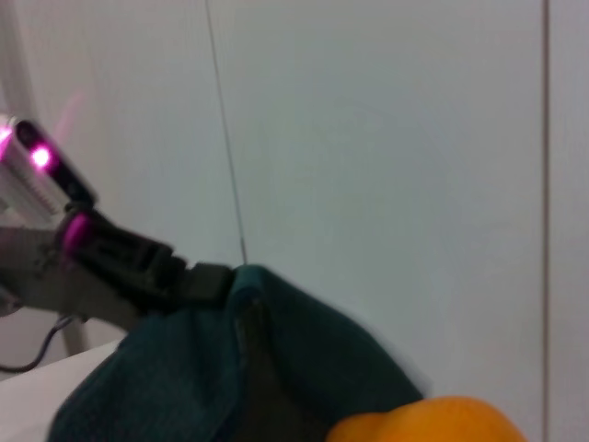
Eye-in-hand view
**Question:** Guess how far point x=564, y=376 is from the lens.
**Answer:** 36.8 cm

**Question:** Camera-to-point x=498, y=181 range?
**Answer:** 37.1 cm

**Question:** Could you figure out which of point x=341, y=221 and point x=509, y=361 is farther away?
**Answer:** point x=341, y=221

**Question:** Distance from point x=528, y=258 to point x=341, y=221?
**Answer:** 17.1 cm

**Question:** What's the length of the vector from point x=509, y=361 to point x=571, y=231?
**Answer:** 11.2 cm

